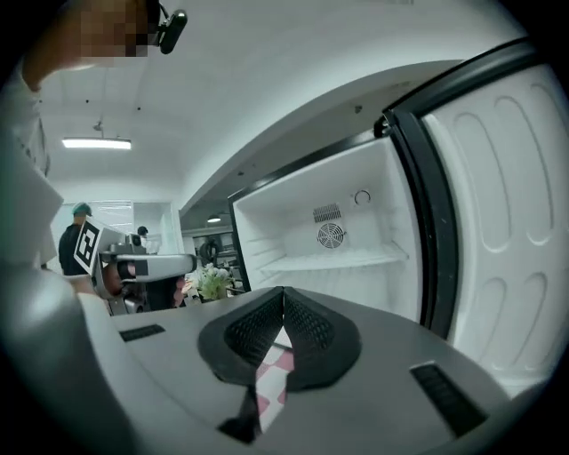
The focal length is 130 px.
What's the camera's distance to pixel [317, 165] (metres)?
0.225 m
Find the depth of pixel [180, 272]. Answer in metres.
0.146 m
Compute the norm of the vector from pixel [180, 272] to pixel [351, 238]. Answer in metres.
0.421 m
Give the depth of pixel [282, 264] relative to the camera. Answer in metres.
0.372 m
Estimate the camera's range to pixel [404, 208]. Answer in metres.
0.168 m
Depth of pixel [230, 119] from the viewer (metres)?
1.521 m
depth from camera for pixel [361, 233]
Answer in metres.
0.375 m
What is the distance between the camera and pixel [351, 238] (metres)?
0.390 m
